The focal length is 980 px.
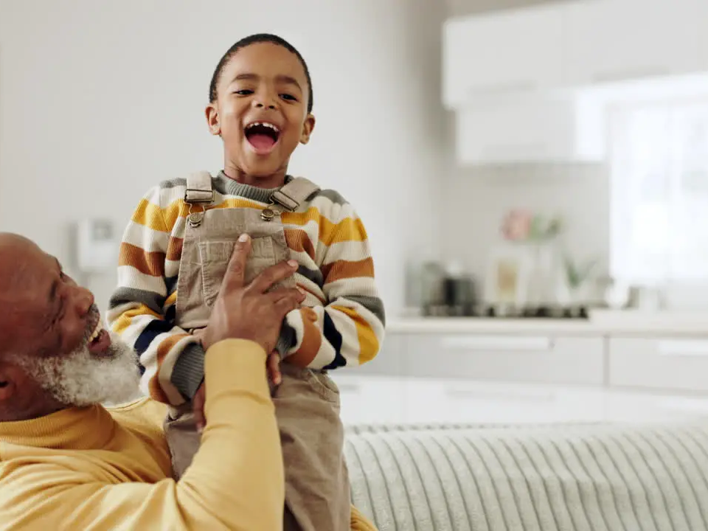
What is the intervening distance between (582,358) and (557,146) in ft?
3.45

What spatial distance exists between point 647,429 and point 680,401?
203 centimetres

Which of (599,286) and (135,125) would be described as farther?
(599,286)

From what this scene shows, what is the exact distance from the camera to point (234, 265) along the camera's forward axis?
1025mm

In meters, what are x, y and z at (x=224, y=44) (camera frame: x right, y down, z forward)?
(-0.55, -0.94, 4.15)

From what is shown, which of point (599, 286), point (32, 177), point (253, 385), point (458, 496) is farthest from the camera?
point (599, 286)

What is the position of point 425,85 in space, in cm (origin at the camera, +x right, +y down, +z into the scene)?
(38, -95, 519)

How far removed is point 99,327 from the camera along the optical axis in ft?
3.41

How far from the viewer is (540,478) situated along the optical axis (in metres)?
1.53

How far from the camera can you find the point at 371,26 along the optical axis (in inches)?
192

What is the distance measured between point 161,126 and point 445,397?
63.9 inches

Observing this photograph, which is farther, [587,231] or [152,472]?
[587,231]

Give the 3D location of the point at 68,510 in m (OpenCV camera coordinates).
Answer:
(-0.26, 0.23, 0.89)

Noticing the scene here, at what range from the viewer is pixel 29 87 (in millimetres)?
3505

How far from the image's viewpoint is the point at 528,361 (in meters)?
4.00

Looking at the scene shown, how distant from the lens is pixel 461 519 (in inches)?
56.3

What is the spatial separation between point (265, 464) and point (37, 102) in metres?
2.93

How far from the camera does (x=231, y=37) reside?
13.7 feet

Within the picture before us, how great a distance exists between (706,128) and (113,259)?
269 cm

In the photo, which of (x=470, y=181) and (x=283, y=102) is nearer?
(x=283, y=102)

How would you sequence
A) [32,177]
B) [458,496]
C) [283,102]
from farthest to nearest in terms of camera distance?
[32,177] → [458,496] → [283,102]

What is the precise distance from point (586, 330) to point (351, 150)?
1.49 m

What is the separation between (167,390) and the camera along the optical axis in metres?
1.03
